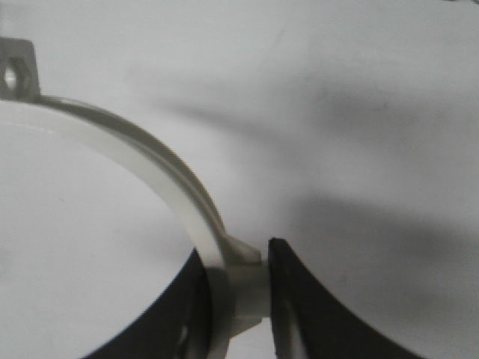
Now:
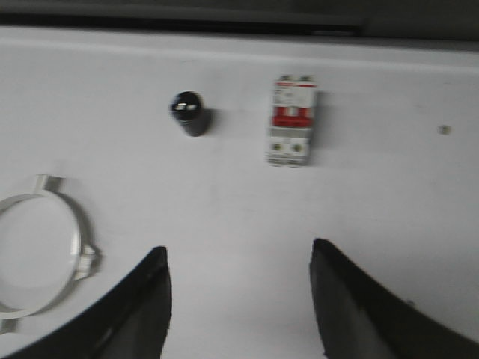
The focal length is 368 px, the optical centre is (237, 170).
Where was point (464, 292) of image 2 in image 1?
out of view
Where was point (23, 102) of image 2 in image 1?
out of view
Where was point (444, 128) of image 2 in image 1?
out of view
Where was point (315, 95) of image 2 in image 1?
out of view
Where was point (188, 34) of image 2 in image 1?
out of view
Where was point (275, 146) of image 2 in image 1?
out of view
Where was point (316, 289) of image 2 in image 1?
on the gripper
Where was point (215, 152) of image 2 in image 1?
out of view
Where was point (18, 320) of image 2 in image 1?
out of view
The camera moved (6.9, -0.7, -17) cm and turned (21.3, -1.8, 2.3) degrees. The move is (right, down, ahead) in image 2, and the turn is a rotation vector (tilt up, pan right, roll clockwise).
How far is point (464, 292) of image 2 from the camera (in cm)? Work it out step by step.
Match in image 1: out of view, so can't triangulate
Depth ≈ 32.4 cm
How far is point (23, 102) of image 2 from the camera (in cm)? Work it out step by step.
Match in image 1: out of view, so can't triangulate
Depth ≈ 40.3 cm
